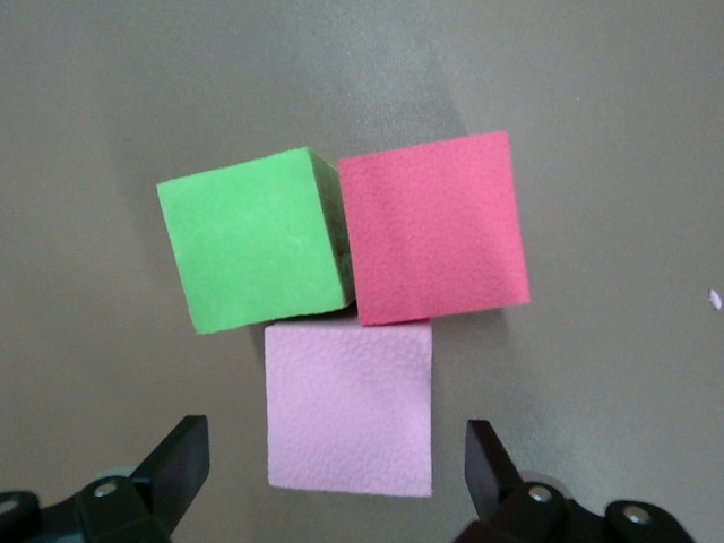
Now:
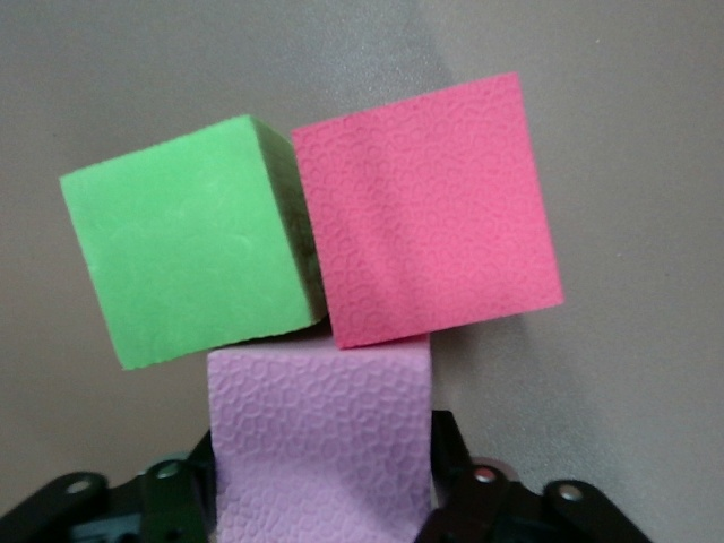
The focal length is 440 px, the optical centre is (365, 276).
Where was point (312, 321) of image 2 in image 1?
[344, 304]
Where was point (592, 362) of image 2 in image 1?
[557, 354]
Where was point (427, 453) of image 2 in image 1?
[428, 406]
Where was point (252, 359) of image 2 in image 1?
[299, 332]
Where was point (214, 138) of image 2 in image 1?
[279, 163]
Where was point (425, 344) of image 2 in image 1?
[428, 324]
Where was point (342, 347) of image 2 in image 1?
[364, 325]
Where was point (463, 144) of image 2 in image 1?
[464, 181]
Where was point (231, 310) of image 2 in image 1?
[282, 292]
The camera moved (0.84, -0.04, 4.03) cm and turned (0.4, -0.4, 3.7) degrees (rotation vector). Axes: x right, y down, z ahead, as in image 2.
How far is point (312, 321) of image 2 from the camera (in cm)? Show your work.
In image 1: (344, 304)
Lens distortion: small
Without the rotation = (344, 304) rotated by (-0.4, 0.4, -3.7) degrees = (349, 308)
Parallax in x = 349 - 312 = 37 px
Pixels from centre = 349 - 365 = -16 px
Depth = (focal length × move right - pixels from centre × move ahead) / parallax = (440 × 0.84 - (-16) × 4.03) / 37 = (369.6 - (-64.48)) / 37 = 434.08 / 37 = 11.7 cm
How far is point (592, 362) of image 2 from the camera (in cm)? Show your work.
In image 1: (557, 354)
Lens distortion: small
Without the rotation = (557, 354) rotated by (-0.4, 0.4, -3.7) degrees = (566, 345)
Parallax in x = 566 - 592 = -26 px
Pixels from centre = 566 - 365 = 201 px
Depth = (focal length × move right - pixels from centre × move ahead) / parallax = (440 × 0.84 - 201 × 4.03) / (-26) = (369.6 - 810.03) / (-26) = -440.43 / (-26) = 16.9 cm
